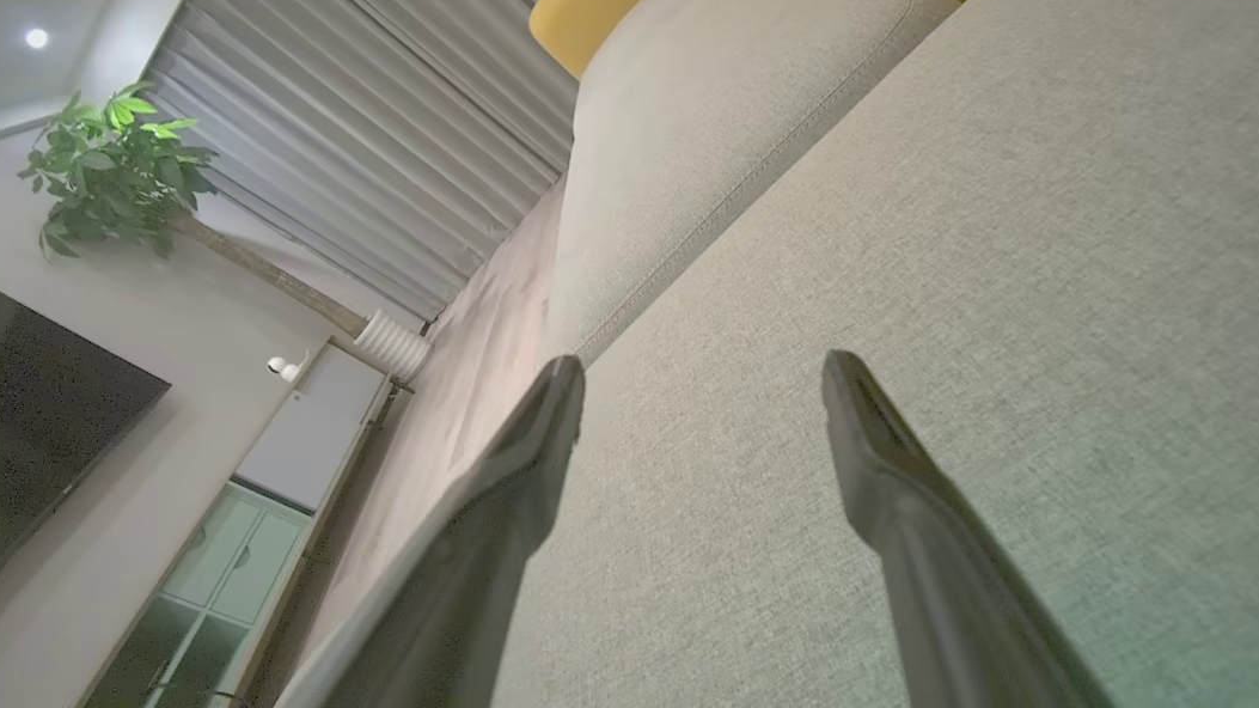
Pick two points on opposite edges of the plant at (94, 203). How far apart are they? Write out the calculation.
Actual size ≈ 71.7 cm
Edges: (55, 253), (160, 122)
Size in pixels = sqrt((160 - 55)^2 + (253 - 122)^2) = 168 px
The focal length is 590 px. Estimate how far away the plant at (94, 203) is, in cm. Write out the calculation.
Depth = focal length * actual size / size in pixels = 590 * 71.7 / 168 = 251.8 cm
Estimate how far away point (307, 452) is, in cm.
235.7
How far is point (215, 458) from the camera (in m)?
2.348
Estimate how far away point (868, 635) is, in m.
0.158
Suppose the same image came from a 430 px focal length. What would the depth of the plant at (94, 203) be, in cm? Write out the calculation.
Depth = focal length * actual size / size in pixels = 430 * 71.7 / 168 = 183.5 cm
